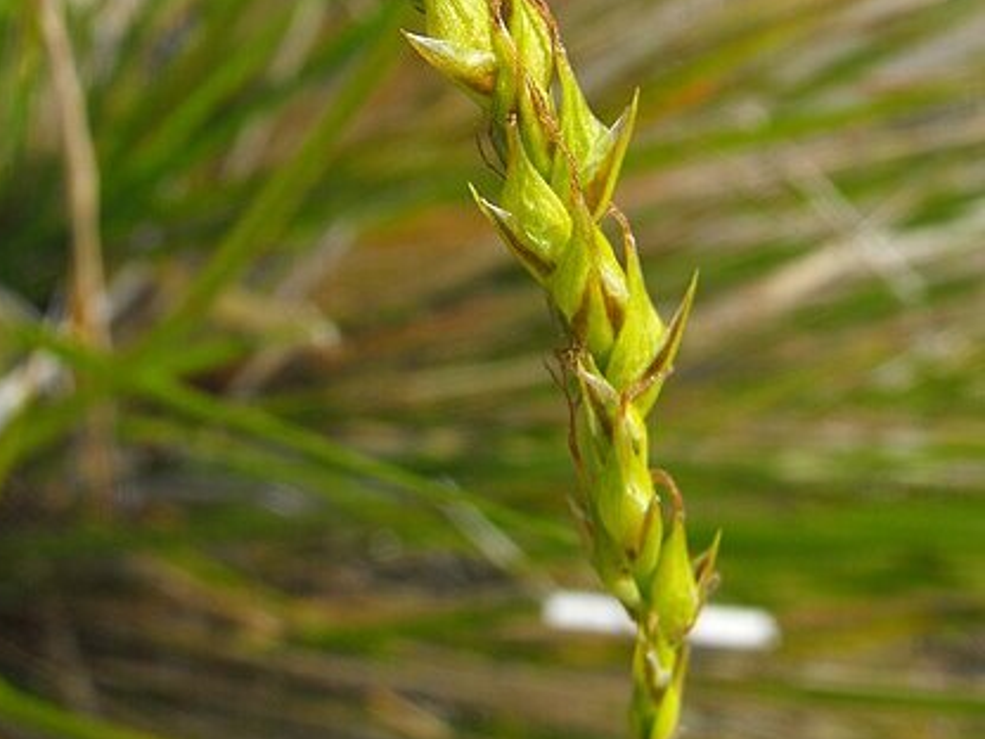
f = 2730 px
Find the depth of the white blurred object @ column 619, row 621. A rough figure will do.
The white blurred object @ column 619, row 621 sits about 281 mm away.

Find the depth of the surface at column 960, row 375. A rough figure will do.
The surface at column 960, row 375 sits about 354 mm away.

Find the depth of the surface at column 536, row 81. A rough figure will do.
The surface at column 536, row 81 sits about 166 mm away.

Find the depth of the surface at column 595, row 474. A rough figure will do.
The surface at column 595, row 474 sits about 173 mm away.

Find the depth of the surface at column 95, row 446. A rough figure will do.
The surface at column 95, row 446 sits about 312 mm away.

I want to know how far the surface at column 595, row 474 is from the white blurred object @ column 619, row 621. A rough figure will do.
Best guess: 112 mm.

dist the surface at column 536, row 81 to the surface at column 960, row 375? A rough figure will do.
200 mm or so.

